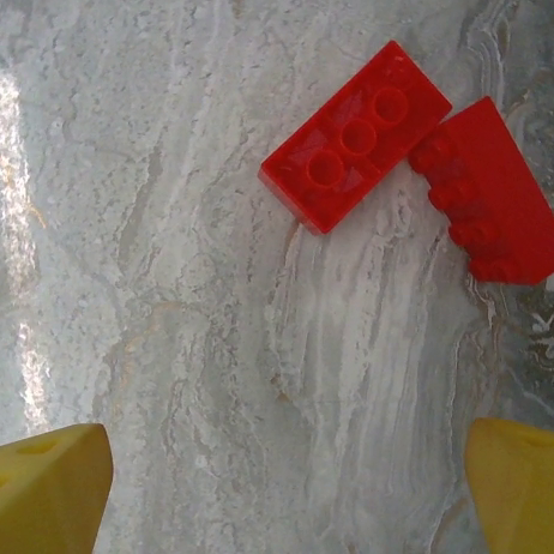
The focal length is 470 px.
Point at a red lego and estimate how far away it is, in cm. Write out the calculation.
Position in the image: (353, 140)
Opposite edges: (324, 106), (387, 172)
Size in pixels = √((387 - 324)² + (172 - 106)²) = 91 px
Physical size ≈ 3.1 cm
Depth = focal length × physical size / size in pixels = 470 × 3.1 / 91 = 16.0 cm
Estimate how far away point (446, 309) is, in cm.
18.7
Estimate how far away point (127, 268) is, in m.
0.171
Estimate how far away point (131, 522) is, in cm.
17.2
